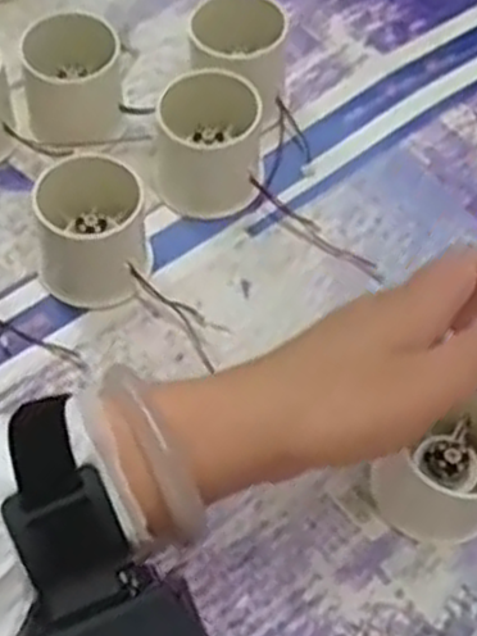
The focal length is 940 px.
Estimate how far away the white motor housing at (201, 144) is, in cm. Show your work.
Endpoints: (208, 67), (208, 219)
True size: about 7.7 cm
Apparent size = 219 - 67 = 152 px
Depth = focal length * true size / apparent size = 940 * 7.7 / 152 = 47.6 cm
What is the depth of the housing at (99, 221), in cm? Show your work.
Endpoints: (91, 152), (91, 309)
True size: about 7.5 cm
Apparent size = 309 - 152 = 157 px
Depth = focal length * true size / apparent size = 940 * 7.5 / 157 = 44.9 cm
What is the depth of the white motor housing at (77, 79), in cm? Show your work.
Endpoints: (70, 11), (70, 145)
True size: about 7.0 cm
Apparent size = 145 - 11 = 134 px
Depth = focal length * true size / apparent size = 940 * 7.0 / 134 = 49.1 cm
